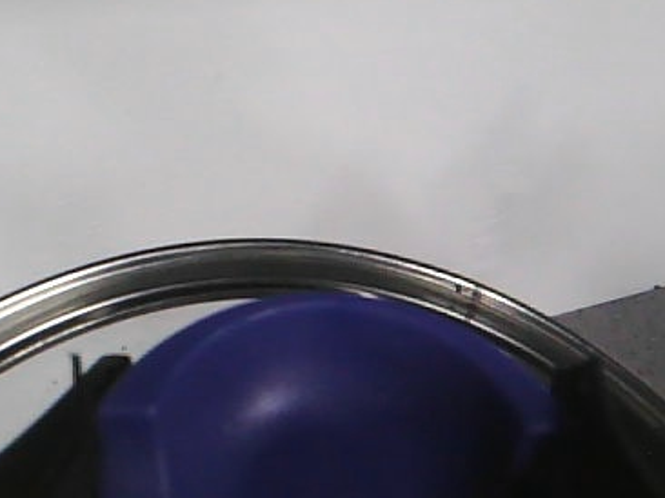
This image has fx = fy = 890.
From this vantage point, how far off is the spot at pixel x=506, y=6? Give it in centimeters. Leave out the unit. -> 41.3
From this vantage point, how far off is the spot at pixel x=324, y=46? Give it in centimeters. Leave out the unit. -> 38.4
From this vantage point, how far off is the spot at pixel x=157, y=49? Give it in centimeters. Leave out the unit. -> 35.3
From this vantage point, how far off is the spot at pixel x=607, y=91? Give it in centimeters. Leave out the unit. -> 46.8
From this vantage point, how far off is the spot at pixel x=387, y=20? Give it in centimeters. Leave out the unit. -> 39.0
